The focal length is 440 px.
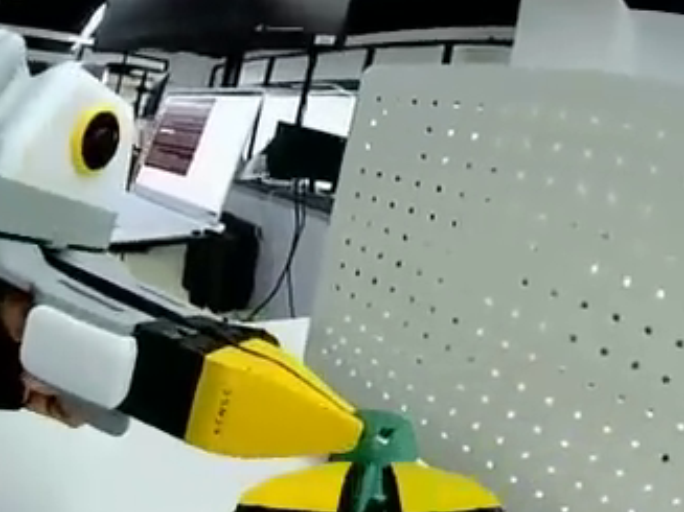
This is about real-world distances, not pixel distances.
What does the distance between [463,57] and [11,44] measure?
418.6cm

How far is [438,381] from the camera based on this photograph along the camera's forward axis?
14.75 inches

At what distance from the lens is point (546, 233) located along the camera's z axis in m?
0.302

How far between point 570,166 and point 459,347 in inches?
6.84

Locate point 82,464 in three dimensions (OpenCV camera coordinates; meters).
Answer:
(-0.209, 0.167, 0.283)

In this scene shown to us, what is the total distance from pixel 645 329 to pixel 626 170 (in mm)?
108

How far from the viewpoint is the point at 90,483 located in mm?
267

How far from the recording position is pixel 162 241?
62.3 centimetres

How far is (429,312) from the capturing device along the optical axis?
0.386 meters

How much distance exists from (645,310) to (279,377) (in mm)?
251

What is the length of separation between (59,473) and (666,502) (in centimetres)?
44.7

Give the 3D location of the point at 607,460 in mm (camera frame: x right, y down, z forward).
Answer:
(188, 148, 251)

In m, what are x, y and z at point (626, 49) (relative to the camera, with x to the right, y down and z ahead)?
(1.747, -1.290, 2.114)

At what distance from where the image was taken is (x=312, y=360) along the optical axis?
51.7 cm

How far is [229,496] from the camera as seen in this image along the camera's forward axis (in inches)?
11.92

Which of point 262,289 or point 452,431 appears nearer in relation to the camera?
point 452,431

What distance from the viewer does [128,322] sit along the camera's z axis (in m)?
0.105

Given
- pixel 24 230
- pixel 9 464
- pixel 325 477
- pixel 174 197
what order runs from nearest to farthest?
pixel 325 477
pixel 24 230
pixel 9 464
pixel 174 197

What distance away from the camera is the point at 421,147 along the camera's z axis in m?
0.398

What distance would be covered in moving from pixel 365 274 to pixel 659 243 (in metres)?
0.285

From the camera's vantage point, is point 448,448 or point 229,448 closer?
point 229,448

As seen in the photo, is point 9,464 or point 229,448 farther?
point 9,464

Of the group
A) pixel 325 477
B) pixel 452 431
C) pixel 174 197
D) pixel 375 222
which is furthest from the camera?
pixel 174 197
